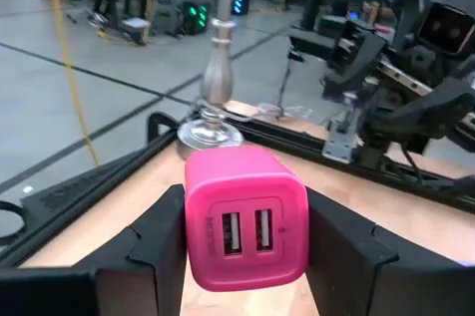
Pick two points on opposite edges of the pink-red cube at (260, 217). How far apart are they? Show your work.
Real size ≈ 3.2 cm
Endpoints: (185, 220), (308, 216)
Size in the image = sqrt((308 - 185)^2 + (220 - 216)^2) = 123 px
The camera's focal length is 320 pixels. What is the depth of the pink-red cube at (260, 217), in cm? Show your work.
Distance from the camera = focal length * real size / size in the image = 320 * 3.2 / 123 = 8.3 cm
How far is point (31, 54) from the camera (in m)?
3.367
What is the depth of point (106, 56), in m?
3.578
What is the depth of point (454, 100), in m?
0.278
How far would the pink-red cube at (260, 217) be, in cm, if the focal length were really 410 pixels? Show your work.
Distance from the camera = focal length * real size / size in the image = 410 * 3.2 / 123 = 10.7 cm
